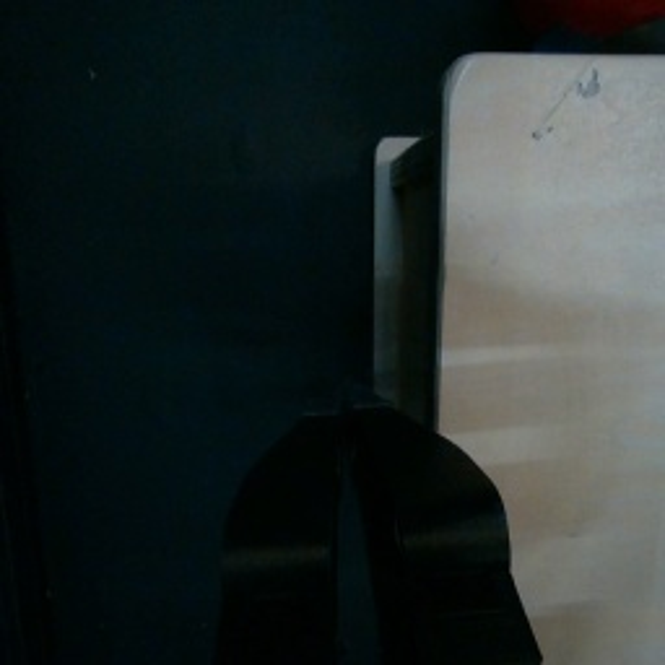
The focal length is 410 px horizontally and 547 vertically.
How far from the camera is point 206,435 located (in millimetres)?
213

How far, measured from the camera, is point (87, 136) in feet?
0.622

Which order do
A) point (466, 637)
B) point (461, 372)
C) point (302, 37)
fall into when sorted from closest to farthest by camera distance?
point (466, 637) < point (461, 372) < point (302, 37)

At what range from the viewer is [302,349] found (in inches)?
8.25

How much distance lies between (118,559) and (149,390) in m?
0.076

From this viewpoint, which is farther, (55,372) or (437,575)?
(55,372)

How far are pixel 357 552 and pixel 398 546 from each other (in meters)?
0.166

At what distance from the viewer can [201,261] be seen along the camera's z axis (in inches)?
7.90

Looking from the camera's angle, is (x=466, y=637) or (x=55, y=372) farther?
(x=55, y=372)

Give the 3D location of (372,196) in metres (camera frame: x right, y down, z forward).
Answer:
(0.019, -0.053, 0.202)

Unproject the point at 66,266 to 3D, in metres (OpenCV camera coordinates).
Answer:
(-0.132, -0.027, 0.197)

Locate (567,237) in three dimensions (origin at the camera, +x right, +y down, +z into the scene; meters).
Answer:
(0.066, -0.021, 0.114)

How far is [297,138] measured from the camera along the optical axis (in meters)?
0.196

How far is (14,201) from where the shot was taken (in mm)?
191

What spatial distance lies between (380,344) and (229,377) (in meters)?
0.079

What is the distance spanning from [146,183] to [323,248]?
0.088 metres

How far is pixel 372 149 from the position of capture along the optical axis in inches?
7.82

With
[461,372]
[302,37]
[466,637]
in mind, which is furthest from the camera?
[302,37]

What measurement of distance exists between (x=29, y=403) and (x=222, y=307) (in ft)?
0.344

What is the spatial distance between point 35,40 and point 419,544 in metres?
0.229

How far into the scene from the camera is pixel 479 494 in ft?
0.244

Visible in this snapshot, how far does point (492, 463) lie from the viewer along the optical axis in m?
0.121

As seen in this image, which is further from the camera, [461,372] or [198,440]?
[198,440]
